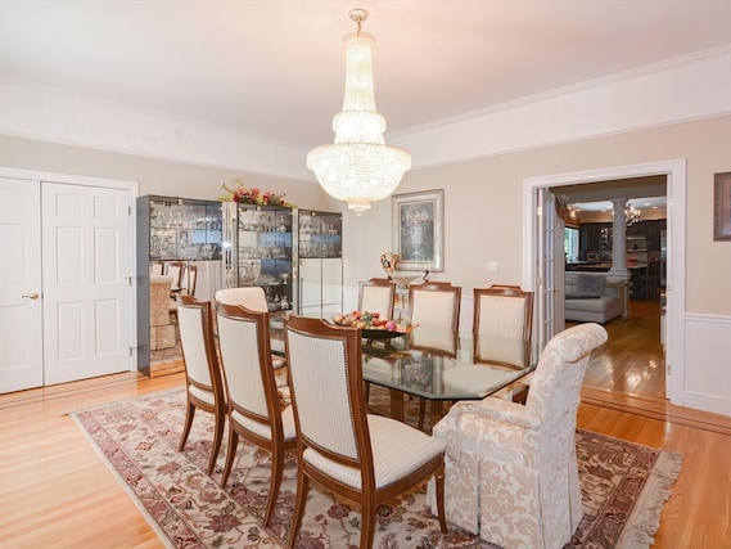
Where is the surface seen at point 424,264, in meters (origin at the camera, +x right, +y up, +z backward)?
(0.74, 0.13, -5.23)

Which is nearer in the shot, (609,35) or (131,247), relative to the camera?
(609,35)

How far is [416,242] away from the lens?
532 centimetres

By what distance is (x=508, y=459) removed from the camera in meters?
1.76

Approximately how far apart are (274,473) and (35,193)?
3.74 meters

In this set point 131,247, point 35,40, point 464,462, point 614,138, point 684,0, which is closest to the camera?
point 464,462

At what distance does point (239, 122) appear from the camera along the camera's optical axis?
4.99 m

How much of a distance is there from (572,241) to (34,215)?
13.6m

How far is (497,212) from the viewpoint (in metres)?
4.55

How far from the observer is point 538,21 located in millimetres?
2761

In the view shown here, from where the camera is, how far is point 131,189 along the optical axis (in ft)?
15.1

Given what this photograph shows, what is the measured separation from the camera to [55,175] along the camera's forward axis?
4137 mm

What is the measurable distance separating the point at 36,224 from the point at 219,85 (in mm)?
2159

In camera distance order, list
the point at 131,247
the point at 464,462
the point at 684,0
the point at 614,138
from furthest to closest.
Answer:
1. the point at 131,247
2. the point at 614,138
3. the point at 684,0
4. the point at 464,462

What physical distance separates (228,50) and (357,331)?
8.90ft

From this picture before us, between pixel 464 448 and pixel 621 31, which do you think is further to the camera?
pixel 621 31

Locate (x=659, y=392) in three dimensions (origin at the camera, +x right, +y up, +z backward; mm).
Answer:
(2658, -1067, -3715)

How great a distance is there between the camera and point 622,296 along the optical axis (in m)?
7.87

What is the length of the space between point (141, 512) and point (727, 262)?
4317mm

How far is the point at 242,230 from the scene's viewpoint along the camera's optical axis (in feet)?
16.9

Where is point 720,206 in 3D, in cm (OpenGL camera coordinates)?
(280, 54, -323)

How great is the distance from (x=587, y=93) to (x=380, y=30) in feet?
7.06
